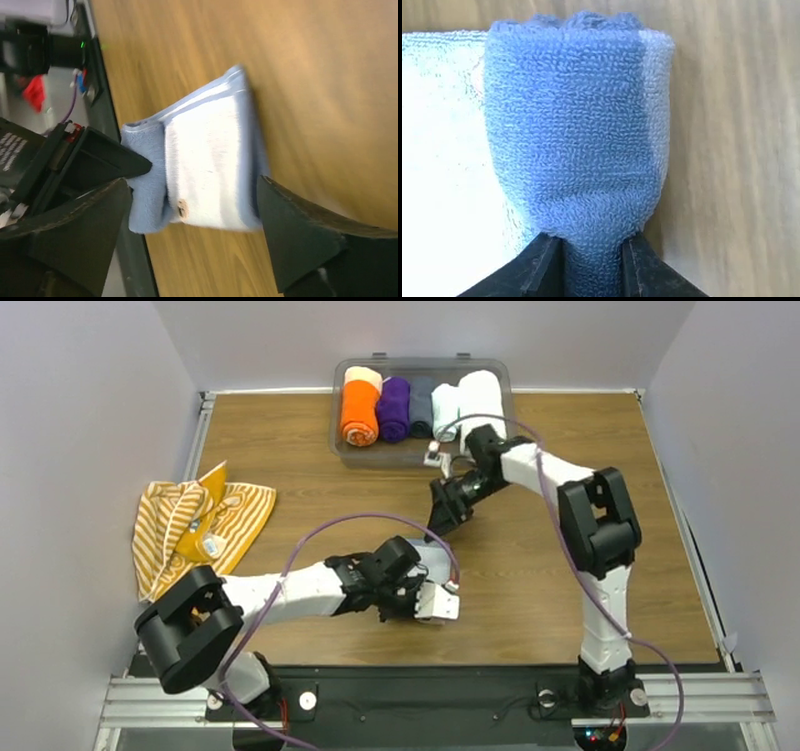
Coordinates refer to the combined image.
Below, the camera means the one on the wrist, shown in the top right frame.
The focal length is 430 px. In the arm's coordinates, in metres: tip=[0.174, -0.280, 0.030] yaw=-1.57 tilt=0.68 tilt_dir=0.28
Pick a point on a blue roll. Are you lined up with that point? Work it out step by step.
Blue roll: at (575, 124)
Going straight down, the gripper lands at: (594, 232)
Offset right in the image ≈ 0.000 m
Offset up in the image ≈ 0.039 m
Image right, in the arm's axes = (cos(yaw), sin(yaw)) = (cos(-1.57), sin(-1.57)) = (0.001, -1.000)
Image up, in the arm's axes = (-sin(yaw), cos(yaw)) = (1.000, 0.001)
Move = offset right × image right + offset up × image up = 0.000 × (0.001, -1.000) + 0.039 × (1.000, 0.001) = (0.039, 0.000) m
New position = tip + move = (0.174, -0.280) + (0.039, 0.000) = (0.213, -0.280) m
Distance to move = √(0.039² + 0.000²) = 0.039 m
Lined up (within 0.02 m)? 0.039 ≥ 0.02, so no
